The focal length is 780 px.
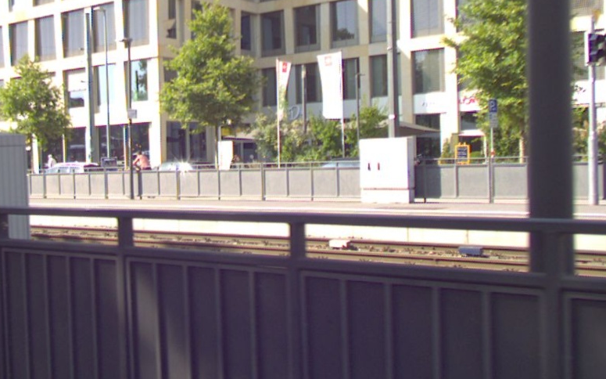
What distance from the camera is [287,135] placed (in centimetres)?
4244

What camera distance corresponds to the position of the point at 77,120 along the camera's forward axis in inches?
1906

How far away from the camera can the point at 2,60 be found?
52.0m

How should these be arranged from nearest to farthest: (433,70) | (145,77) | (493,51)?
(493,51) < (145,77) < (433,70)

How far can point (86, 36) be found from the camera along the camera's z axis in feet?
130

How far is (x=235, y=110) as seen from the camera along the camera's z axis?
109 feet

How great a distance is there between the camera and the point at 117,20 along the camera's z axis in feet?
152

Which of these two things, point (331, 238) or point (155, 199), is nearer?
point (155, 199)

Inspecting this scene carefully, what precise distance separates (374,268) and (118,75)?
38649 millimetres

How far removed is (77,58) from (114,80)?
3.83 m

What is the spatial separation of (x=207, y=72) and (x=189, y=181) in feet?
42.7

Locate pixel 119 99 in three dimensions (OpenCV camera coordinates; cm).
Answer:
(-1124, -538, 4660)

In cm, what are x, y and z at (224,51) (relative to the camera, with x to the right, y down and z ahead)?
(-362, -609, 3527)

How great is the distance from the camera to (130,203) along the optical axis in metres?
2.56

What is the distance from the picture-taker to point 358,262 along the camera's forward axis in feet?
37.4

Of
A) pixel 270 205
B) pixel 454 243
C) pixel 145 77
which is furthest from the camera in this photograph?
pixel 145 77

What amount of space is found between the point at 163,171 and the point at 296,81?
106ft

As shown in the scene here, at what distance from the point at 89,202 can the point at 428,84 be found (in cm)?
4725

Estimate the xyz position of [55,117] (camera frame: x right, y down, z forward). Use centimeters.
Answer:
(-1344, -377, 4084)

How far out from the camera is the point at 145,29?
45.5 meters

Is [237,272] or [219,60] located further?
[219,60]

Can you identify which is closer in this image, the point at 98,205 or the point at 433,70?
the point at 98,205

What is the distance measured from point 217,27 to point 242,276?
29030mm
